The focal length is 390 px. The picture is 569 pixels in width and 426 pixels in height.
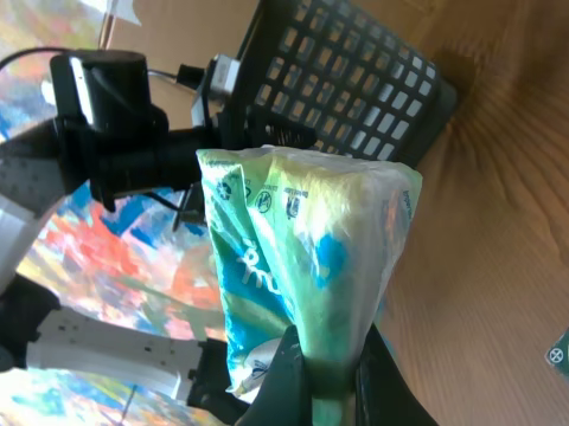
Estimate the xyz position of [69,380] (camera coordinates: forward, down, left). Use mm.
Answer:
(1308, 544, 693)

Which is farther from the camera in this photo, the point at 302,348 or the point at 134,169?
the point at 134,169

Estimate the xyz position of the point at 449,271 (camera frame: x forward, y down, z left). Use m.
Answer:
(0.364, 0.058, -0.163)

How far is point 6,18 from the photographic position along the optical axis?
34.79 inches

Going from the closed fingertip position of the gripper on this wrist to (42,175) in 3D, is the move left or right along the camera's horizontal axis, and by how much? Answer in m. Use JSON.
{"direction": "left", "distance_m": 0.221}

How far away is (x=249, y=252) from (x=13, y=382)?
1599 millimetres

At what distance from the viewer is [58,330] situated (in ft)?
1.66

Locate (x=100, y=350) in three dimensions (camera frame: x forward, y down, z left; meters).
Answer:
(0.505, 0.174, 0.230)

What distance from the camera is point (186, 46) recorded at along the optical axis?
2.823 feet

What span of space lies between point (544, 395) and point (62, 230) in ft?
4.18

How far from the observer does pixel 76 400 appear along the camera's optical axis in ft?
4.42

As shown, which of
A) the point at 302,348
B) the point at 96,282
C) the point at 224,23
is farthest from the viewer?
the point at 96,282

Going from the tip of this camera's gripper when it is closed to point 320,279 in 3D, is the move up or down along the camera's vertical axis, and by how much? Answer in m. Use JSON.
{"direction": "up", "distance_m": 0.021}

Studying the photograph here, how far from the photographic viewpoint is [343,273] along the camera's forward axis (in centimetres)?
7.3

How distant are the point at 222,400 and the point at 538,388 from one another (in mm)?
387

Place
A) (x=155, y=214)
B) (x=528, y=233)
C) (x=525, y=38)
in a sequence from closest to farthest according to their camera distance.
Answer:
(x=528, y=233) < (x=525, y=38) < (x=155, y=214)

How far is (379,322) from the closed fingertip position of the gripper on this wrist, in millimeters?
389

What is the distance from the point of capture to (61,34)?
886 mm

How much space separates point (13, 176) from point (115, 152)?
0.289 feet

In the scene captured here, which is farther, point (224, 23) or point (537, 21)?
point (224, 23)

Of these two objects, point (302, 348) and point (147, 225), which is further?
point (147, 225)

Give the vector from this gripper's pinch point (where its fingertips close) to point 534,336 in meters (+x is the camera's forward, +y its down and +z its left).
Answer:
(0.153, 0.051, -0.162)

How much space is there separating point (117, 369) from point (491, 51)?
0.62 meters

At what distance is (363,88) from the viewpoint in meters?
0.46

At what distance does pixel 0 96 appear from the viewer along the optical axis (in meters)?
0.99

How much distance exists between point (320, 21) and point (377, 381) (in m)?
0.45

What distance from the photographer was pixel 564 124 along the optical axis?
29.4 cm
